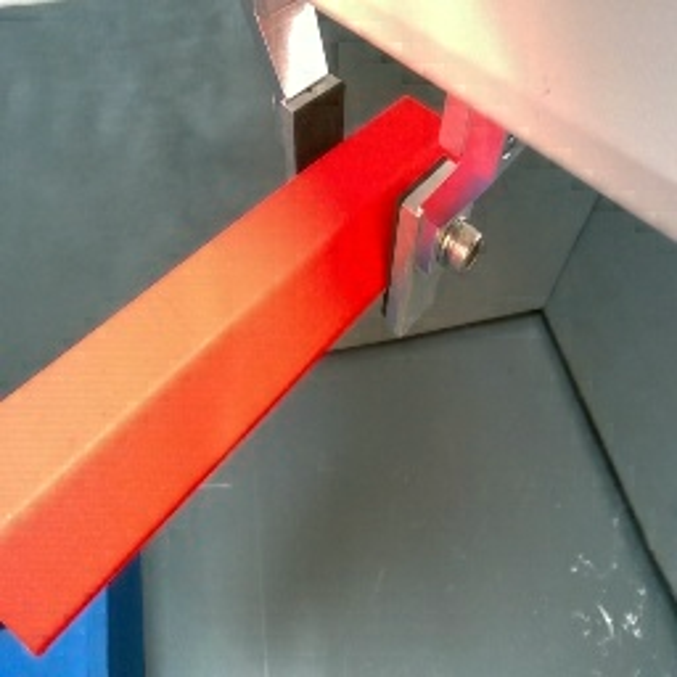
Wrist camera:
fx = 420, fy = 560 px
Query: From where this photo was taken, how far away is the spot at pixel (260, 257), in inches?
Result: 4.4 inches
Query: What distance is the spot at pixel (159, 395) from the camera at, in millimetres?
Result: 92 millimetres
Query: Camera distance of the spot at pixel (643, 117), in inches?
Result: 2.2 inches
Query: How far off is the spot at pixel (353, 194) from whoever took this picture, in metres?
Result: 0.124 metres
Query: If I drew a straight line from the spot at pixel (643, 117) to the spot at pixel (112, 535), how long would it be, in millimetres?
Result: 113 millimetres
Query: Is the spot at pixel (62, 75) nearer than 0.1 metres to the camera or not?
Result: no
